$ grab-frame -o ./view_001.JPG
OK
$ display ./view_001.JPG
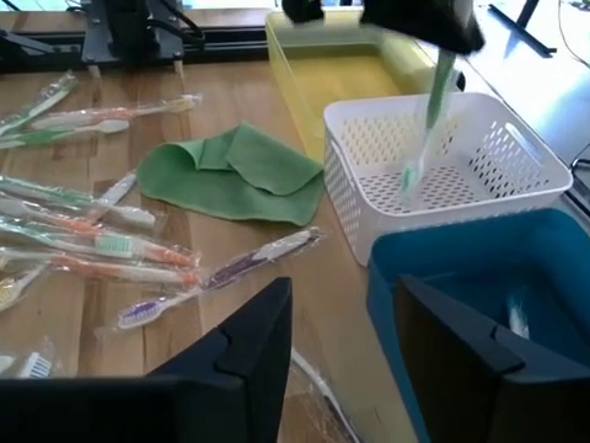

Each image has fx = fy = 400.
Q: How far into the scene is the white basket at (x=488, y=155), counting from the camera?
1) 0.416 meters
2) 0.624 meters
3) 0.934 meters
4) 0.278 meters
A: 1
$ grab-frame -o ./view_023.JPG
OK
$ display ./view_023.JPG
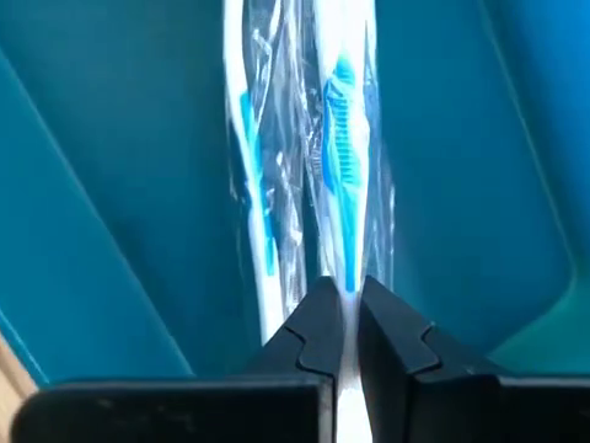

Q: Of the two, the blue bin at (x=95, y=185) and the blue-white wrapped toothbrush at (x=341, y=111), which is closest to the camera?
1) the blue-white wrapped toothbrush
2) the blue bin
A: 1
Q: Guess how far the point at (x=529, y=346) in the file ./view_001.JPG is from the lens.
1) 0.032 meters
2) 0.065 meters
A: 2
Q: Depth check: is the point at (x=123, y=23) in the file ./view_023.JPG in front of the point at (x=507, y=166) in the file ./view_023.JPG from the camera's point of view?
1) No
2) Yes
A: 2
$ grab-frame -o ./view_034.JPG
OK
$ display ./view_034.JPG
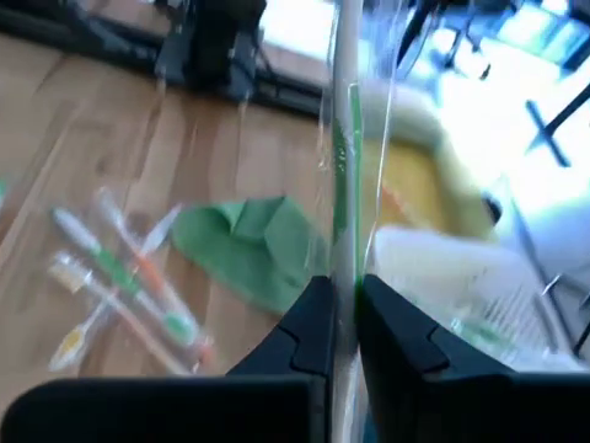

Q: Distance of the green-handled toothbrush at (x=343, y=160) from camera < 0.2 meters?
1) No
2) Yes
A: 2
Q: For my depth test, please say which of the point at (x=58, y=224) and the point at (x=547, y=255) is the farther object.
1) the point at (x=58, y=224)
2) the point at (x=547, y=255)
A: 2
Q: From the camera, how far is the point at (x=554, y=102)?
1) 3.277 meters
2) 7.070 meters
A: 1
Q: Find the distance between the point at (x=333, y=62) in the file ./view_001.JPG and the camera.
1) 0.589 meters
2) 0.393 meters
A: 1
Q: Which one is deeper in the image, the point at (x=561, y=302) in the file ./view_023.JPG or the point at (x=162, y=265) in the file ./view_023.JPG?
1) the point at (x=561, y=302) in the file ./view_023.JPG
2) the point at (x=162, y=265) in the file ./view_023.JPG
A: 1
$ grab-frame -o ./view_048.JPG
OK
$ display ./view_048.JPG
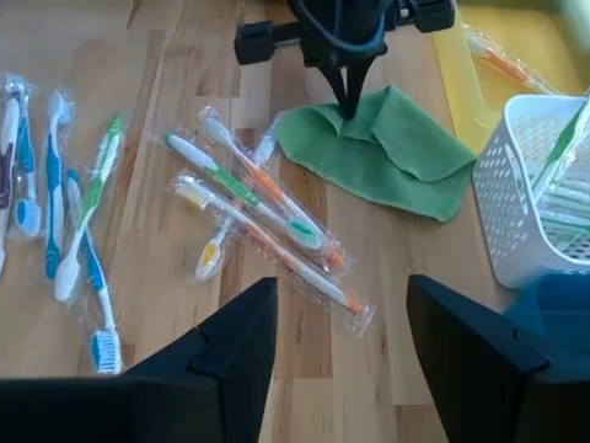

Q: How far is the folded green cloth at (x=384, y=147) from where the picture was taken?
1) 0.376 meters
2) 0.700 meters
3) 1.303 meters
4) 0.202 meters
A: 1
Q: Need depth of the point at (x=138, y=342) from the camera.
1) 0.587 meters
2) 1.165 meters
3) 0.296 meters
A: 3
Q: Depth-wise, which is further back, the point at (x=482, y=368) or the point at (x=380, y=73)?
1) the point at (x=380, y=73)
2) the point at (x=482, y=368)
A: 1
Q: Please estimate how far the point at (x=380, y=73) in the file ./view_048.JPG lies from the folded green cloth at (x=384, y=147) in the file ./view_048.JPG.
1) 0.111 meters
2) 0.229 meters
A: 1
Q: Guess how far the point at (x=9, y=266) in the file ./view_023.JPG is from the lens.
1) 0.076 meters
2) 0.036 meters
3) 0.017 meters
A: 1
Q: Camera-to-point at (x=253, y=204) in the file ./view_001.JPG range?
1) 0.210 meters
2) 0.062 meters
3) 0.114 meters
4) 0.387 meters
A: 4
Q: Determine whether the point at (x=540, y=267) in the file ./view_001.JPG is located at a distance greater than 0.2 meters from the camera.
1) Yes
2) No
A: 1
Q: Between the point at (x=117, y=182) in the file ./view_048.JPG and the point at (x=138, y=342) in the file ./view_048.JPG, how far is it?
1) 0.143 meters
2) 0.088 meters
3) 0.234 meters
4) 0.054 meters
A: 1
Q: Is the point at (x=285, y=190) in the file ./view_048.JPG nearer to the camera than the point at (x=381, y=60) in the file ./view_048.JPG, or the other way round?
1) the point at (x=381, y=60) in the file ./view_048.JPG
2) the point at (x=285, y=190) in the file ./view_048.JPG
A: 2
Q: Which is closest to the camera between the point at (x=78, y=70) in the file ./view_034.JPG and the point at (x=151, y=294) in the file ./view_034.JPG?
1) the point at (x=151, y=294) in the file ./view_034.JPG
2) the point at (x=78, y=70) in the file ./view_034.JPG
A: 1
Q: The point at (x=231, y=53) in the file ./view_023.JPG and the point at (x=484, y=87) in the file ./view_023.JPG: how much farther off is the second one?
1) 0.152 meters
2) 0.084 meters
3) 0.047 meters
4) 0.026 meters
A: 4
